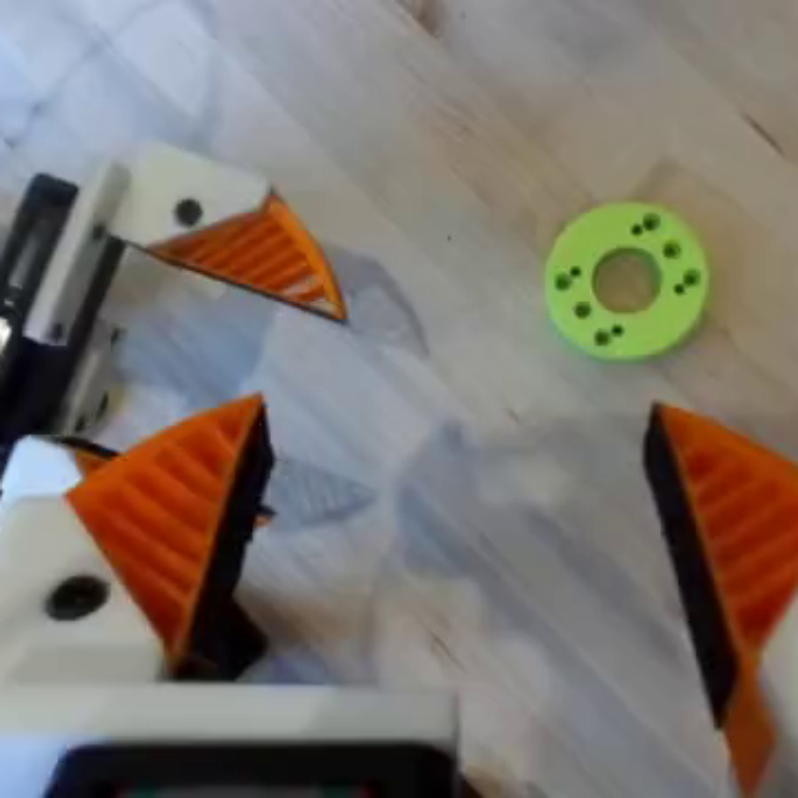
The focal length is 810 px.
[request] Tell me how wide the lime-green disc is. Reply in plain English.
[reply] A gripper closing on the lime-green disc needs an opening of about 8.8 cm.
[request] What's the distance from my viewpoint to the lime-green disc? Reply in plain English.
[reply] The photo places the lime-green disc at a depth of 44.4 cm.
